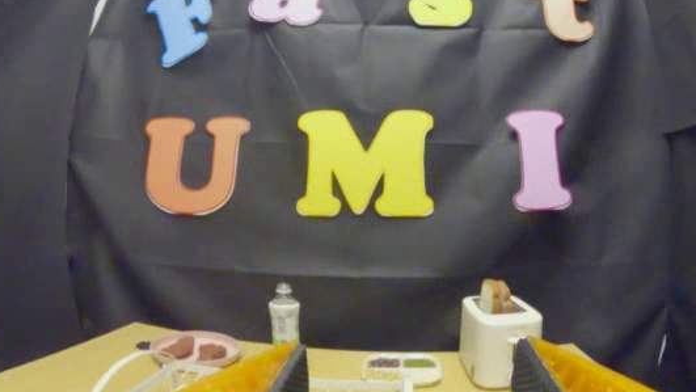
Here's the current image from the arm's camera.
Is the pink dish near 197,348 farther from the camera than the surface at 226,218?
No.
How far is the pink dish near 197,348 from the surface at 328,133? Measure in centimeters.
69.5 cm.
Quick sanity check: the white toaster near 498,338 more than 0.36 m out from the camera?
Yes.
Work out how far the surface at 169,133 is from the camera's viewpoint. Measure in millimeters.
1127 mm.
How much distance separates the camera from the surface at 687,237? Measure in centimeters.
86.2 cm.
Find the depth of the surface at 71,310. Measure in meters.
1.029 m.
